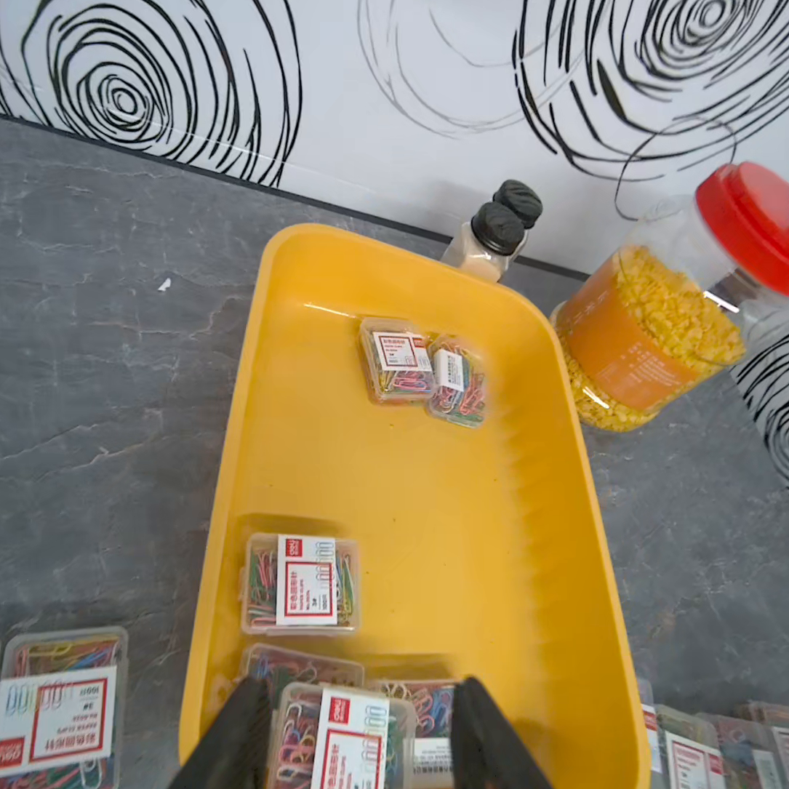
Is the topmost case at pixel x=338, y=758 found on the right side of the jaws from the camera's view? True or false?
false
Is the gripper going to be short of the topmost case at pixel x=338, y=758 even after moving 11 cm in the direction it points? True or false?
false
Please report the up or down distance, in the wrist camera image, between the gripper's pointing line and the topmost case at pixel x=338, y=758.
14.9 cm down
